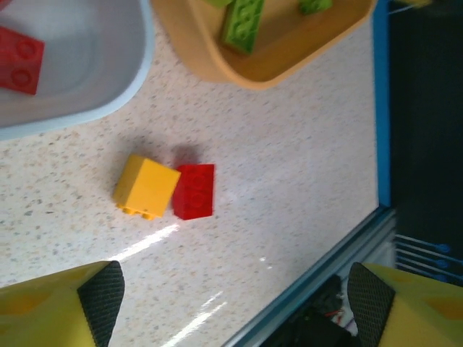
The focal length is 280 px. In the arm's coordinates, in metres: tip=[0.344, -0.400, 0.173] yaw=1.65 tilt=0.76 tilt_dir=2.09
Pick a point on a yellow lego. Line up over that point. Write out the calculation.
Yellow lego: at (146, 186)
Going straight down, the gripper lands at: (101, 190)
Gap right in the picture ≈ 0.023 m
Gap up in the picture ≈ 0.005 m
Picture right, in the arm's axes = (cos(yaw), sin(yaw)) = (cos(1.65), sin(1.65)) = (-0.079, 0.997)
Picture up, in the arm's axes = (-sin(yaw), cos(yaw)) = (-0.997, -0.079)
Move = gap right * picture right + gap up * picture up = 0.023 * (-0.079, 0.997) + 0.005 * (-0.997, -0.079) = (-0.007, 0.023) m
New position = tip + move = (0.344, -0.400) + (-0.007, 0.023) = (0.337, -0.377) m
Distance to move = sqrt((-0.007)^2 + 0.023^2) = 0.024 m
Lined up already (within 0.02 m)? 0.024 >= 0.02, so no
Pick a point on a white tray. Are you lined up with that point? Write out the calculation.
White tray: at (108, 87)
Going straight down, the gripper lands at: (101, 190)
Gap right in the picture ≈ 0.001 m
Gap up in the picture ≈ 0.073 m
Picture right, in the arm's axes = (cos(yaw), sin(yaw)) = (cos(1.65), sin(1.65)) = (-0.079, 0.997)
Picture up, in the arm's axes = (-sin(yaw), cos(yaw)) = (-0.997, -0.079)
Move = gap right * picture right + gap up * picture up = 0.001 * (-0.079, 0.997) + 0.073 * (-0.997, -0.079) = (-0.073, -0.005) m
New position = tip + move = (0.344, -0.400) + (-0.073, -0.005) = (0.271, -0.405) m
Distance to move = sqrt((-0.073)^2 + (-0.005)^2) = 0.073 m
Lined up (within 0.02 m)? 0.073 >= 0.02, so no
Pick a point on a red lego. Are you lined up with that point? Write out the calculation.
Red lego: at (193, 191)
Going straight down, the gripper lands at: (101, 190)
Gap right in the picture ≈ 0.069 m
Gap up in the picture ≈ -0.006 m
Picture right, in the arm's axes = (cos(yaw), sin(yaw)) = (cos(1.65), sin(1.65)) = (-0.079, 0.997)
Picture up, in the arm's axes = (-sin(yaw), cos(yaw)) = (-0.997, -0.079)
Move = gap right * picture right + gap up * picture up = 0.069 * (-0.079, 0.997) + (-0.006) * (-0.997, -0.079) = (0.001, 0.069) m
New position = tip + move = (0.344, -0.400) + (0.001, 0.069) = (0.345, -0.331) m
Distance to move = sqrt(0.001^2 + 0.069^2) = 0.069 m
Lined up (within 0.02 m)? 0.069 >= 0.02, so no
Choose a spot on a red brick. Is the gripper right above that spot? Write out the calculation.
Red brick: at (18, 59)
Going straight down, the gripper lands at: (101, 190)
Gap right in the picture ≈ -0.043 m
Gap up in the picture ≈ 0.087 m
Picture right, in the arm's axes = (cos(yaw), sin(yaw)) = (cos(1.65), sin(1.65)) = (-0.079, 0.997)
Picture up, in the arm's axes = (-sin(yaw), cos(yaw)) = (-0.997, -0.079)
Move = gap right * picture right + gap up * picture up = -0.043 * (-0.079, 0.997) + 0.087 * (-0.997, -0.079) = (-0.083, -0.050) m
New position = tip + move = (0.344, -0.400) + (-0.083, -0.050) = (0.261, -0.450) m
Distance to move = sqrt((-0.083)^2 + (-0.050)^2) = 0.097 m
Lined up (within 0.02 m)? 0.097 >= 0.02, so no
